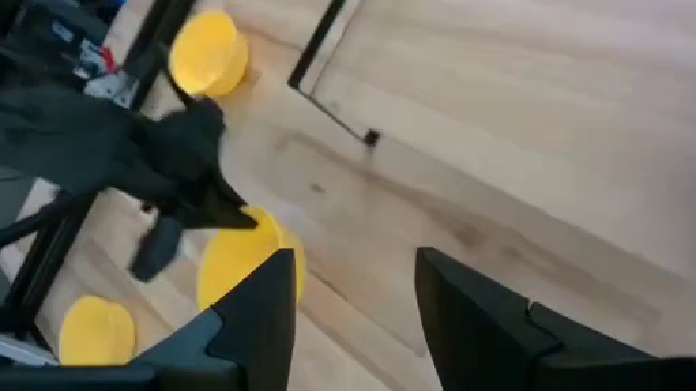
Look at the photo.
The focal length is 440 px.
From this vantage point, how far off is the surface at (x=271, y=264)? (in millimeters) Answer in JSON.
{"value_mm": 92}
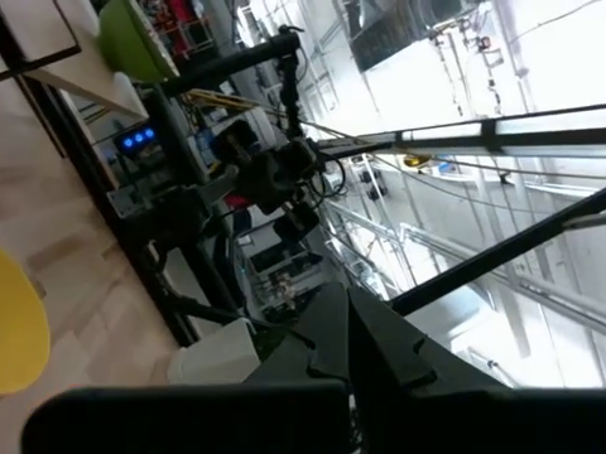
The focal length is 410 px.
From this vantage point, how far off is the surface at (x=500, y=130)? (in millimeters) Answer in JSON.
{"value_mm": 2938}
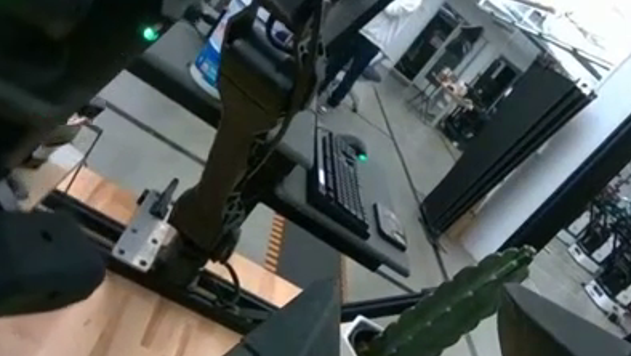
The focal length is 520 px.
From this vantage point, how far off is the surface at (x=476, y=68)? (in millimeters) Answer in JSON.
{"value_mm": 5670}
